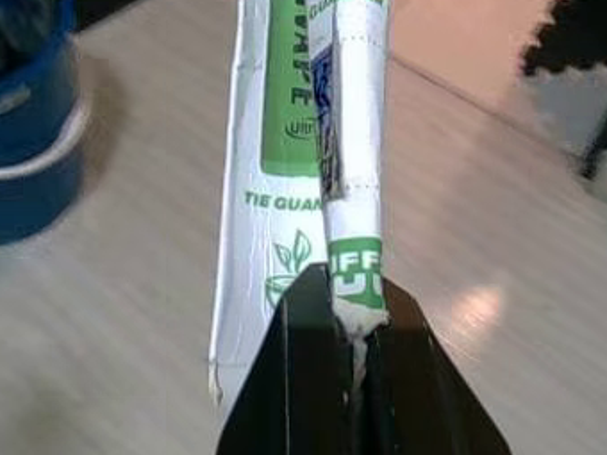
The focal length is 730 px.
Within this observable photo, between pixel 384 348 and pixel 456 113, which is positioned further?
pixel 456 113

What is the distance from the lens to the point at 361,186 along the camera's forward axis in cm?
8.9

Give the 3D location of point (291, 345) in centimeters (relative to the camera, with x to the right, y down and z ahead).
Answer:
(-0.1, 1.3, 8.1)

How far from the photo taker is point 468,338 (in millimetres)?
899

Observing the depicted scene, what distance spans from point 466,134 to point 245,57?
0.994 m

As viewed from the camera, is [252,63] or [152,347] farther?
[152,347]

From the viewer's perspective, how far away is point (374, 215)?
8.9 cm

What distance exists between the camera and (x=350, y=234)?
8.8 cm

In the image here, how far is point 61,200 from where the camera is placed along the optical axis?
94.8cm

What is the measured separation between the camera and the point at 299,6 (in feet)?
0.433

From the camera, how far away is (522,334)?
35.66 inches

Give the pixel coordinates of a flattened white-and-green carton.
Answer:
(307, 41)

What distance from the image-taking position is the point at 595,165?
1019 mm

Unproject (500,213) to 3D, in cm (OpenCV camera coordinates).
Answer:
(27.3, -2.0, 101.3)

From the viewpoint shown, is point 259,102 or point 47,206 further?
point 47,206

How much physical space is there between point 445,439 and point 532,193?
1.015 meters

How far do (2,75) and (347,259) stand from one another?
904mm

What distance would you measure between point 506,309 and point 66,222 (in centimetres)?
58.2
